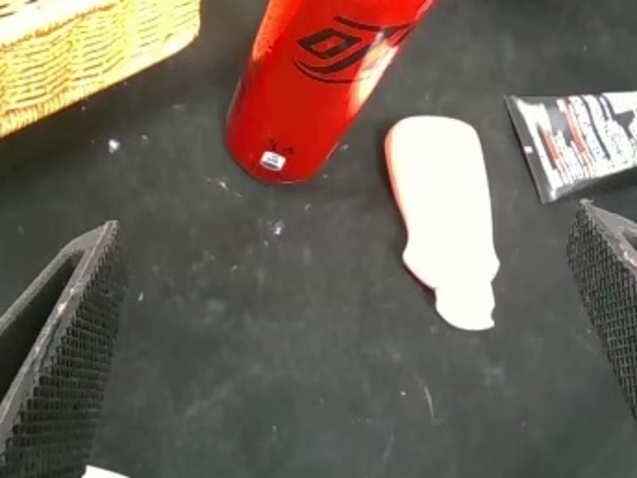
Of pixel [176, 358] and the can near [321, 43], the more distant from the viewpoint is pixel [176, 358].
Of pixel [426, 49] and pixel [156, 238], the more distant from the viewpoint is pixel [426, 49].
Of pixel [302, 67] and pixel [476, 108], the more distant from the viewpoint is pixel [476, 108].
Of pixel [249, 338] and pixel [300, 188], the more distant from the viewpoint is pixel [300, 188].
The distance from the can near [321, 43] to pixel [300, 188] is 10.3 cm.
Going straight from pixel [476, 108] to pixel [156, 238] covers 22.0 cm.
